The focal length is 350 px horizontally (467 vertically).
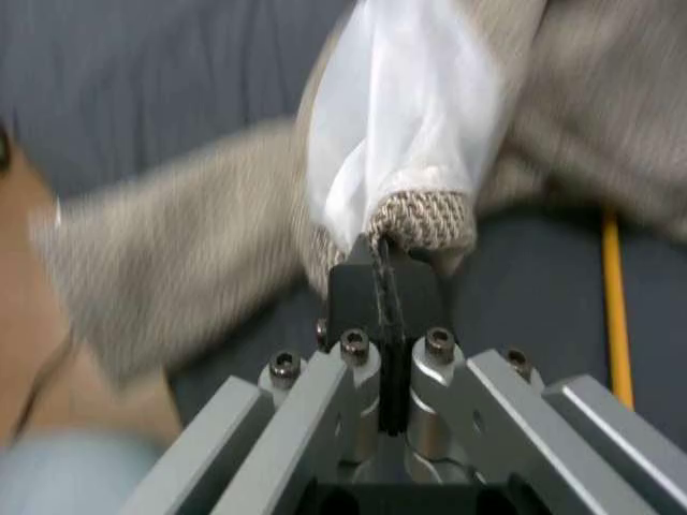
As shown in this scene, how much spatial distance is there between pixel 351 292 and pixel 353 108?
0.079 metres

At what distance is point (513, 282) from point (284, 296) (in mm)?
196

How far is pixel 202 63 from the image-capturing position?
38.1 centimetres

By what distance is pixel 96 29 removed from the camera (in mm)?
385

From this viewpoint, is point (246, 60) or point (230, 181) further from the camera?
point (246, 60)

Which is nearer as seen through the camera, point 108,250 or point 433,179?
point 433,179

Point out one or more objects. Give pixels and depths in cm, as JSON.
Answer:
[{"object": "beige knit garment", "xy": [423, 220], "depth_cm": 14.1}]

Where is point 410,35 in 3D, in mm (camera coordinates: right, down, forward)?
(31, -76, 156)

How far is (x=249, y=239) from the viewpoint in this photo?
268mm

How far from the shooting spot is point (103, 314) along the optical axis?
0.229 meters

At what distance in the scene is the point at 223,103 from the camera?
1.195 ft

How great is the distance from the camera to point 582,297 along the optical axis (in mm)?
294

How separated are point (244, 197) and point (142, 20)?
0.829 ft

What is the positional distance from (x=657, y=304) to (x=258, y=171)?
1.106 ft

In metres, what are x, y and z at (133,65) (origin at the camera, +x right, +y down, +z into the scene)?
(-0.224, -0.157, 0.373)

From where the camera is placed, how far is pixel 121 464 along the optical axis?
1.232ft

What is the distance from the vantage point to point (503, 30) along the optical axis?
0.176m

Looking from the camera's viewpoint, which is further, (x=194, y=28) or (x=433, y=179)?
(x=194, y=28)
